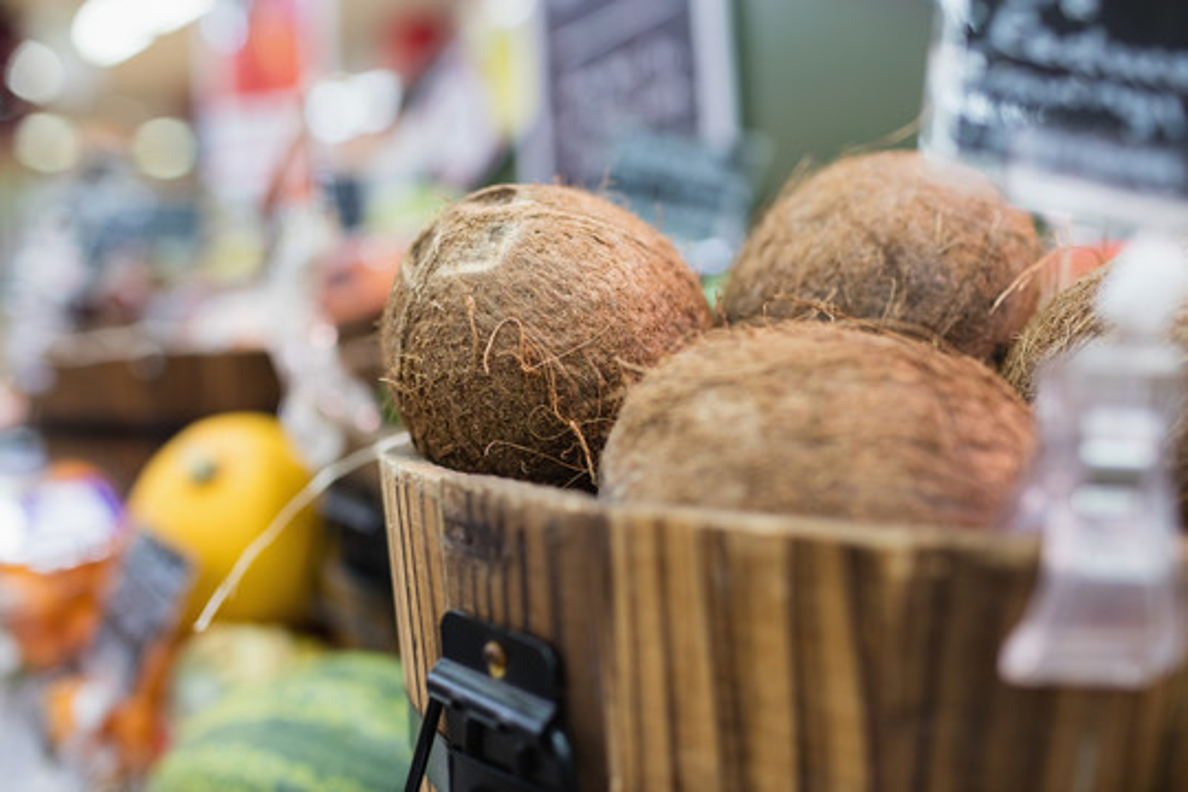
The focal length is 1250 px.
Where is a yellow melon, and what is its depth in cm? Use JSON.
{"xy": [232, 513], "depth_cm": 82.6}
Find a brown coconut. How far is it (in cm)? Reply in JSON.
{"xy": [821, 427], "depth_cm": 37.3}
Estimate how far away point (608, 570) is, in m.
0.364
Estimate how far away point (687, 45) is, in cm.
98.7
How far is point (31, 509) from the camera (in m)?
0.903
